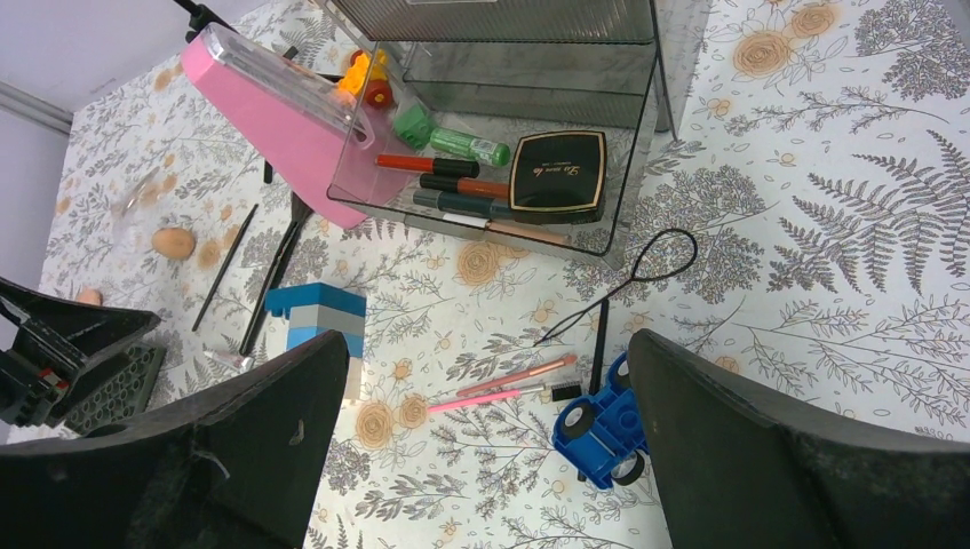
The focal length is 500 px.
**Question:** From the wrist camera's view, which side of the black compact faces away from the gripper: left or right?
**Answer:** right

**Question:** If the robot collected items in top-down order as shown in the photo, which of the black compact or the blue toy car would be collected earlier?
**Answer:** the black compact

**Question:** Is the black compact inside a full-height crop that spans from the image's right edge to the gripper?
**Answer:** yes

